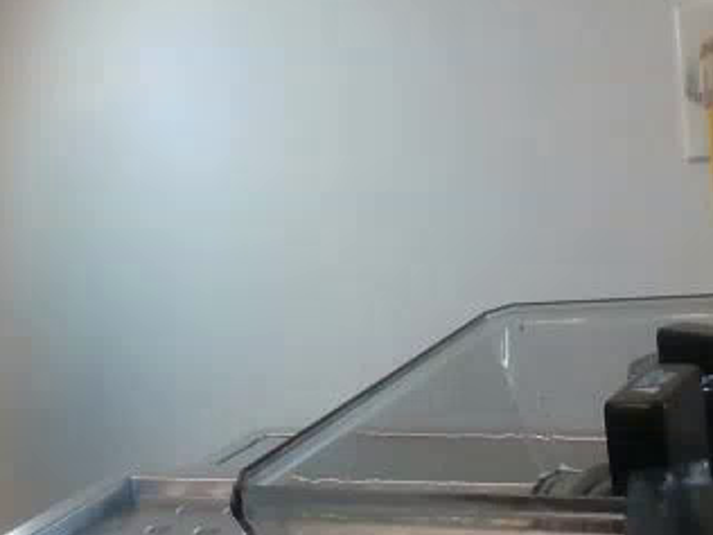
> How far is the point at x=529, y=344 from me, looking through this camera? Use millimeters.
383 mm
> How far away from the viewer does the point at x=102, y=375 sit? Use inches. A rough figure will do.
52 in
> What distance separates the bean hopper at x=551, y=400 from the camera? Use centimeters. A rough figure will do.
38 cm
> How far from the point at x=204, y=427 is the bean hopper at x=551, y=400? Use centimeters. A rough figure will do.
94 cm
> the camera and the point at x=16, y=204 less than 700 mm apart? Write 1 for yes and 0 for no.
0
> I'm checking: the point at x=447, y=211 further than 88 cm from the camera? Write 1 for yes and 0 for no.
1
